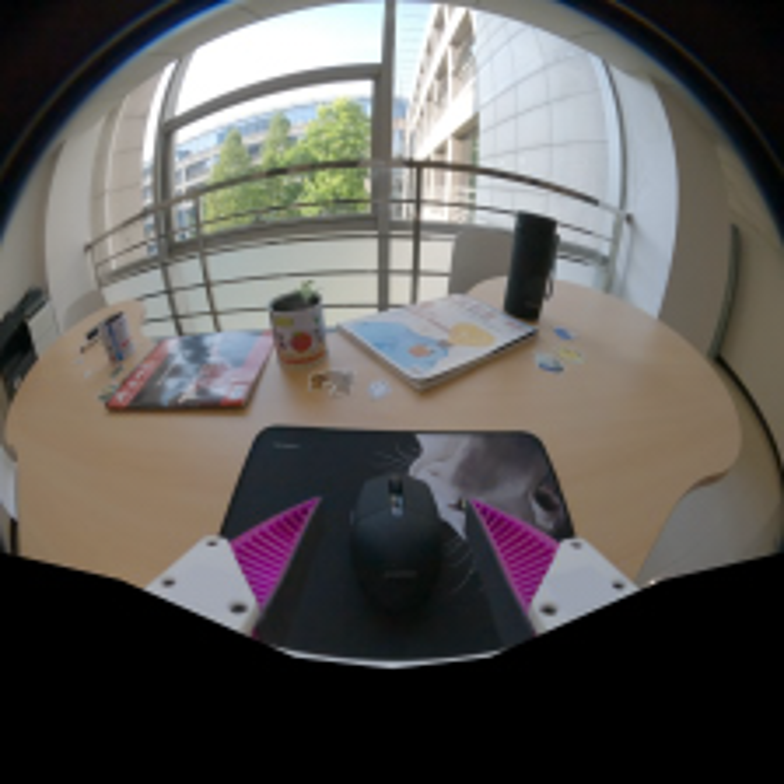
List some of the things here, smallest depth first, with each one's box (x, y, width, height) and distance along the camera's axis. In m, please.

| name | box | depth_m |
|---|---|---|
| black mouse pad | [220, 427, 354, 235] | 0.168 |
| black computer mouse | [350, 476, 91, 136] | 0.183 |
| small sticker | [368, 378, 20, 21] | 0.372 |
| red magazine | [105, 332, 168, 78] | 0.390 |
| small sticker | [536, 354, 28, 20] | 0.429 |
| white book | [340, 294, 199, 94] | 0.435 |
| small sticker | [556, 346, 28, 18] | 0.452 |
| black cylindrical speaker | [504, 214, 56, 108] | 0.459 |
| white chair | [448, 224, 66, 70] | 1.157 |

